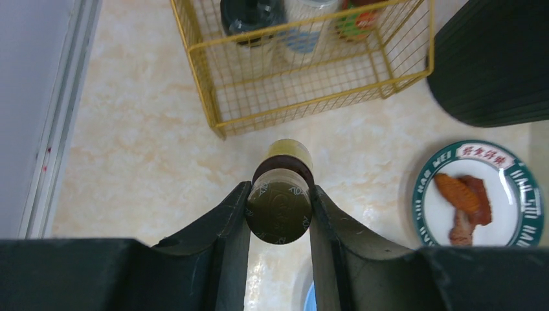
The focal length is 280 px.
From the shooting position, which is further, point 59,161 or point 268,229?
point 59,161

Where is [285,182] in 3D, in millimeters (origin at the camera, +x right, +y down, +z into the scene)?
(3, 11, 116)

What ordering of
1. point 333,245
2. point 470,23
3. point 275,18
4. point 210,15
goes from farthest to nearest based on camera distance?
point 210,15, point 470,23, point 275,18, point 333,245

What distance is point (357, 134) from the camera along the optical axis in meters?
0.423

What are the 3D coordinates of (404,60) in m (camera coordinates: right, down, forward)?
(0.199, -0.150, 0.439)

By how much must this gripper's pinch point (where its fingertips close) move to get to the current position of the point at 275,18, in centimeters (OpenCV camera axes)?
(-0.4, -15.8, 13.2)

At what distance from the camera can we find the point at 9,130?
1.243 feet

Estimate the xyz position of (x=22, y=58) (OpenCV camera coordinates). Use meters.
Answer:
(-0.356, -0.134, 0.384)

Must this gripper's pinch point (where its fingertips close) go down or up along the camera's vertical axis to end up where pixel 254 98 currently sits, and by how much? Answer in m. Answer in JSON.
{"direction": "up", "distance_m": 0.104}

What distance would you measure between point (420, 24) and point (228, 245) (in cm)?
49.8

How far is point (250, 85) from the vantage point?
0.421 meters

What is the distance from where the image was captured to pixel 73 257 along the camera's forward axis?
0.032 meters

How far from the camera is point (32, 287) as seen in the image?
0.030 m

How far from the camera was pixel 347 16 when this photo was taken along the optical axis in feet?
1.033

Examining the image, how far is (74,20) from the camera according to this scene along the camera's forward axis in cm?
44.8

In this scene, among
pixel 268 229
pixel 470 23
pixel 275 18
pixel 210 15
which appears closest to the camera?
pixel 268 229

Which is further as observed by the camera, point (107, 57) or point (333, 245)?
point (107, 57)

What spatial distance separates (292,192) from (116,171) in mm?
369

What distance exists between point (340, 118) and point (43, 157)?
0.450m

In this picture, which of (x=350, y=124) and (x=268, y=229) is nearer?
(x=268, y=229)

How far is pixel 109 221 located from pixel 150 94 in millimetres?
191

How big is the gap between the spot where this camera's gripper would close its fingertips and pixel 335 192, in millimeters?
279

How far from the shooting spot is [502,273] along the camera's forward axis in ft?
0.101

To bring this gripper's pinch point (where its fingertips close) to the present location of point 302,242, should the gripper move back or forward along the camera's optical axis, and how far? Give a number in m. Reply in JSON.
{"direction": "forward", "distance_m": 0.254}

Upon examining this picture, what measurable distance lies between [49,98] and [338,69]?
45.4 cm

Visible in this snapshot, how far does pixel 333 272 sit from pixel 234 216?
0.040 m

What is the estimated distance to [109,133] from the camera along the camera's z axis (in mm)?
402
